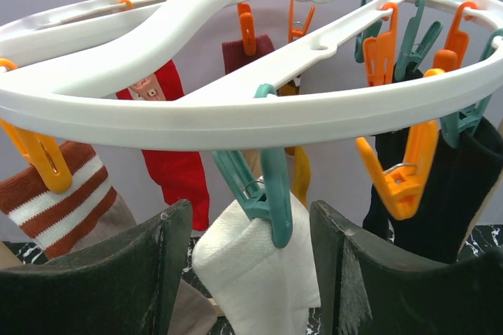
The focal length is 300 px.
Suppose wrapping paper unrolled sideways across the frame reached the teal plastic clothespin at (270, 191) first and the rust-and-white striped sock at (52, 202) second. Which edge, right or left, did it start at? Right.
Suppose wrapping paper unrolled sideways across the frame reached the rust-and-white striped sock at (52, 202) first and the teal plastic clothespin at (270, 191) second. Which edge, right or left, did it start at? Left.
